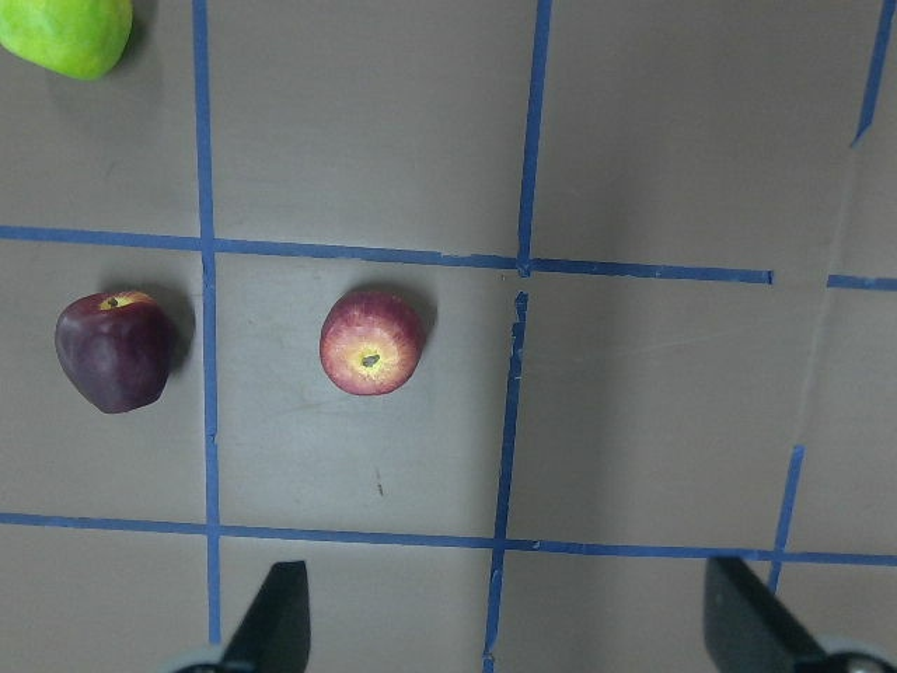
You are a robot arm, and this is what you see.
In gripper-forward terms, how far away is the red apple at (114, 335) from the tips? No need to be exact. I'd say 29 centimeters.
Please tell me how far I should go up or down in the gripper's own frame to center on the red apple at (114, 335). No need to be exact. The gripper should go 3 centimeters up.
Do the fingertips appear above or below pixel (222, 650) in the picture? In the picture, the fingertips are above pixel (222, 650).
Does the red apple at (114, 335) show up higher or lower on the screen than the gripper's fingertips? The red apple at (114, 335) is higher in the camera image.
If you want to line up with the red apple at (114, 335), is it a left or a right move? That's left.
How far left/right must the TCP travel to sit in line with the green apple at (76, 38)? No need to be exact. It comes to 25 centimeters left.
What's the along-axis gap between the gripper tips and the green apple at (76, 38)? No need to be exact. Close to 26 centimeters.
